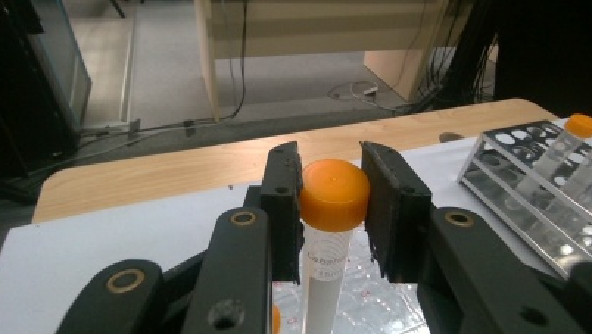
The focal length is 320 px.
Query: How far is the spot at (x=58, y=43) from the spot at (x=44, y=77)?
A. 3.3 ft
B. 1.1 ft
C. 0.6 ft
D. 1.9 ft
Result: B
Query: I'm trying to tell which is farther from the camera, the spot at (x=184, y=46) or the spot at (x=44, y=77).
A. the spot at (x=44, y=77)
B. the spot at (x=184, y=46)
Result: B
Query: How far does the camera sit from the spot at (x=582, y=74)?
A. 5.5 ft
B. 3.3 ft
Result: B
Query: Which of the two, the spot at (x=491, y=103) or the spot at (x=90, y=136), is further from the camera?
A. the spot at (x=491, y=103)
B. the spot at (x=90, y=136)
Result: B
